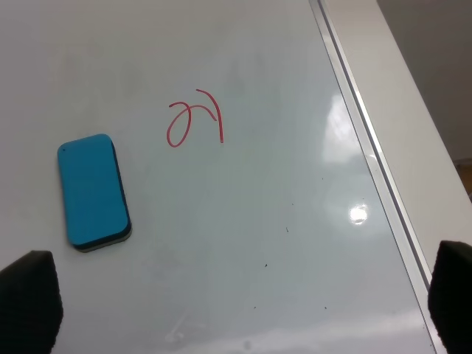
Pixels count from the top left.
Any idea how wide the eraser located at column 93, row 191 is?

52 millimeters.

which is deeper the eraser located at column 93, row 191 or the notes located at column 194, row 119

The notes.

